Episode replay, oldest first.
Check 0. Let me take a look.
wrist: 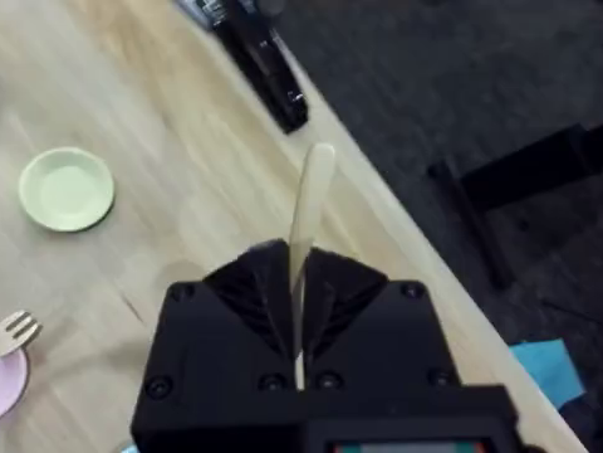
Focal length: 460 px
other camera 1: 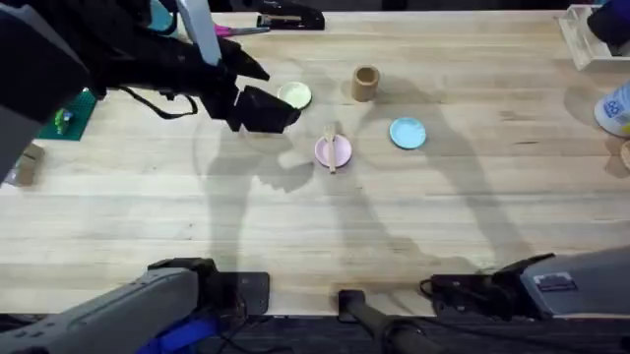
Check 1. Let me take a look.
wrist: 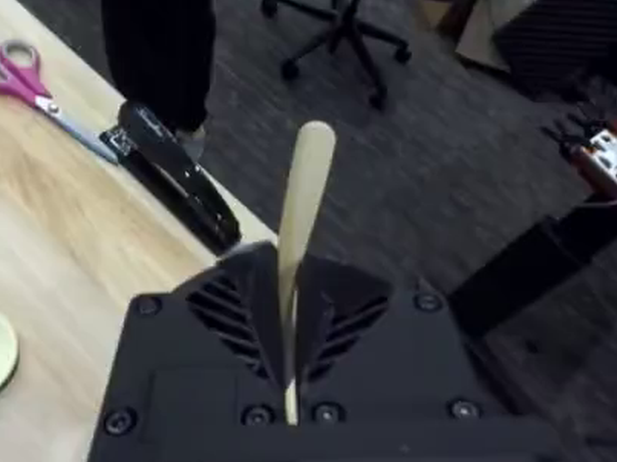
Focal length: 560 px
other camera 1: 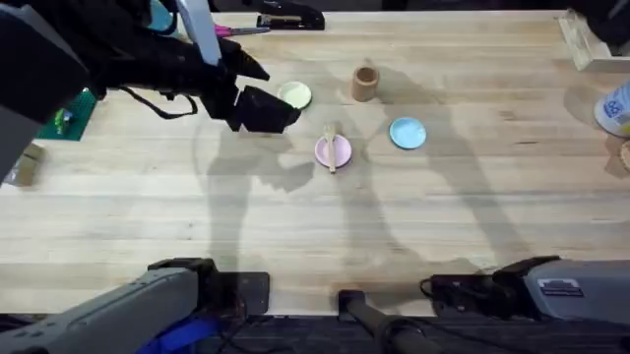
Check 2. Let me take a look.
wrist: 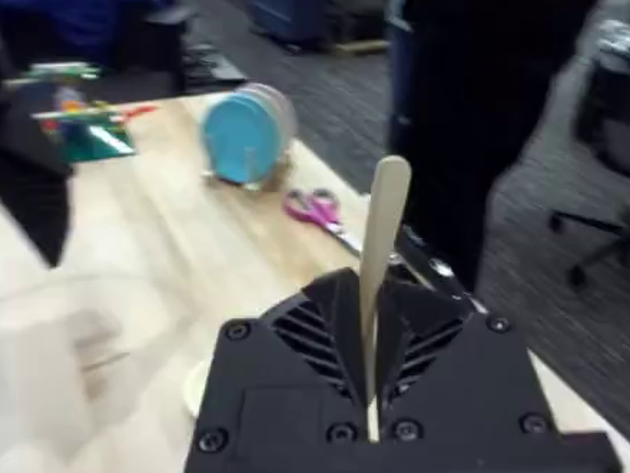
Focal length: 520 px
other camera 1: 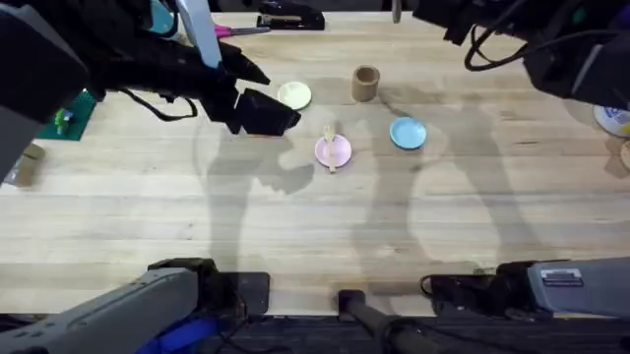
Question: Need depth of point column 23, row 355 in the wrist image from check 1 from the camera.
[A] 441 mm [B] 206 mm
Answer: [A] 441 mm

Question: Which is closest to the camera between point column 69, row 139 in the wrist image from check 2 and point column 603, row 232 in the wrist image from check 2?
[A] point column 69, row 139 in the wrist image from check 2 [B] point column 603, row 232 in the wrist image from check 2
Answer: [A] point column 69, row 139 in the wrist image from check 2

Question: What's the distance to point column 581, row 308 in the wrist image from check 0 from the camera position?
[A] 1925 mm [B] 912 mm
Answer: [A] 1925 mm

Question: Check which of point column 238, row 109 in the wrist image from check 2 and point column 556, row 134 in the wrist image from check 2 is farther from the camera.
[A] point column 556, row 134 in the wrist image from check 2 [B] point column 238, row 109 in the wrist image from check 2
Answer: [A] point column 556, row 134 in the wrist image from check 2

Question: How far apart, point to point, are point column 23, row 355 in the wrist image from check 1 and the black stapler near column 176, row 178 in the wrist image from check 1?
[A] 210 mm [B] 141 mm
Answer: [A] 210 mm

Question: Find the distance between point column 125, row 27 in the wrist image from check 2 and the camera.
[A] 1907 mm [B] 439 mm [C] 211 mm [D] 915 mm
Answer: [A] 1907 mm

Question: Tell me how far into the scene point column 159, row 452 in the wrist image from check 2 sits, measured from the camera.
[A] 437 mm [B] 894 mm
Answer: [A] 437 mm

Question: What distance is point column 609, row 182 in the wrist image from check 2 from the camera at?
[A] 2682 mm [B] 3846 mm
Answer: [A] 2682 mm

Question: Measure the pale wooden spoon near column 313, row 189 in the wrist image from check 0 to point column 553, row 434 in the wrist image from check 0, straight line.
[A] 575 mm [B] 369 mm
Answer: [A] 575 mm

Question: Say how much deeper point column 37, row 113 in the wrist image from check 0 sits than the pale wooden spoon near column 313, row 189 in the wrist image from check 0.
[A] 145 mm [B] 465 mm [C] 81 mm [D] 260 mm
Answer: [D] 260 mm

